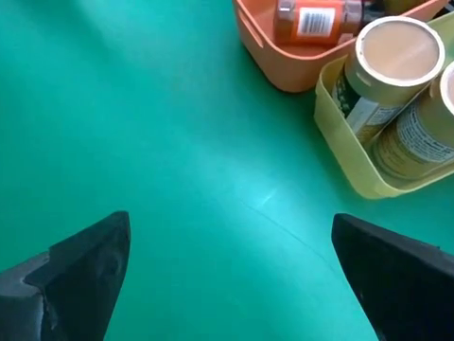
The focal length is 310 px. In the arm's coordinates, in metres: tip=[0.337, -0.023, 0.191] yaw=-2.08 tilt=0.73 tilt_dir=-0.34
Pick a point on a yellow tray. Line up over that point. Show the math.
Yellow tray: pixel (366, 180)
Where the gripper would land: (247, 262)
Error right in the image: about 0.104 m
Error up in the image: about 0.064 m
Image right, in the arm's axes = (cos(yaw), sin(yaw)) = (cos(-2.08), sin(-2.08)) = (-0.487, -0.873)
Image up, in the arm's axes = (-sin(yaw), cos(yaw)) = (0.873, -0.487)
Move = error right * image right + error up * image up = 0.104 * (-0.487, -0.873) + 0.064 * (0.873, -0.487) = (0.005, -0.122) m
Goal = tip + move = (0.337, -0.023) + (0.005, -0.122) = (0.342, -0.145) m
Distance to move = sqrt(0.005^2 + (-0.122)^2) = 0.122 m
Lined up to begin with (within 0.02 m)? 0.122 >= 0.02, so no
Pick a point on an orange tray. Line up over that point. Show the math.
Orange tray: pixel (290, 64)
Where the gripper would land: (247, 262)
Error right in the image: about 0.046 m
Error up in the image: about 0.163 m
Image right, in the arm's axes = (cos(yaw), sin(yaw)) = (cos(-2.08), sin(-2.08)) = (-0.487, -0.873)
Image up, in the arm's axes = (-sin(yaw), cos(yaw)) = (0.873, -0.487)
Move = error right * image right + error up * image up = 0.046 * (-0.487, -0.873) + 0.163 * (0.873, -0.487) = (0.120, -0.120) m
Goal = tip + move = (0.337, -0.023) + (0.120, -0.120) = (0.457, -0.143) m
Distance to move = sqrt(0.120^2 + (-0.120)^2) = 0.170 m
Lined up to begin with (within 0.02 m)? 0.170 >= 0.02, so no
